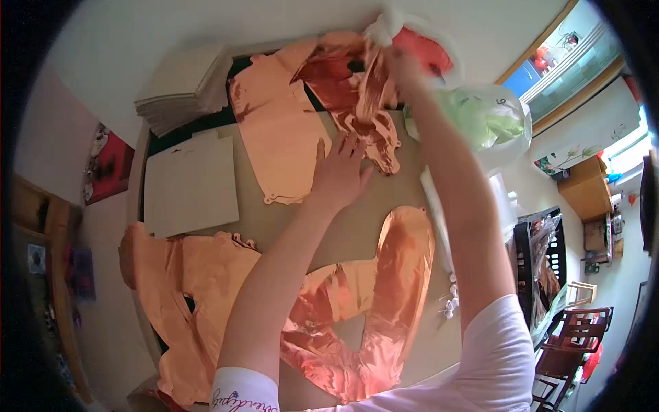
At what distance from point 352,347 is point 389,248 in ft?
0.643

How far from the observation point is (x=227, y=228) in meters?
0.318

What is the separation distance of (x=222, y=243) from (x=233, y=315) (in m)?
0.127

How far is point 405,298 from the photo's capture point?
0.343 m

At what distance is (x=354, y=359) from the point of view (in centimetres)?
31.8

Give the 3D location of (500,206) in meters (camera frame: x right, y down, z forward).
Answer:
(0.387, 0.004, 0.382)

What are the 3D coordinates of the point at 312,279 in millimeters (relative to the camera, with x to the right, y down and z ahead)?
(-36, 123, 329)

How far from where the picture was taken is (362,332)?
0.317 metres

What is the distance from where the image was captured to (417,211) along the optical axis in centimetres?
38.2

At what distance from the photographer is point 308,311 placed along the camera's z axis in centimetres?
31.4

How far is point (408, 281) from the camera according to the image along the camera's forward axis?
0.351 metres

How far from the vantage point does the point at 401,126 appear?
0.424 meters

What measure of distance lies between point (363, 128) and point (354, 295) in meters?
0.313

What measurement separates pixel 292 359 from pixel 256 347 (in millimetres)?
145

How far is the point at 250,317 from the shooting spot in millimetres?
236

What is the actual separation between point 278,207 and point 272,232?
0.146ft

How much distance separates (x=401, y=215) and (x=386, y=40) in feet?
1.511

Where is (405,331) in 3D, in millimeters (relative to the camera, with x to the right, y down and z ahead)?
(133, 239, 328)
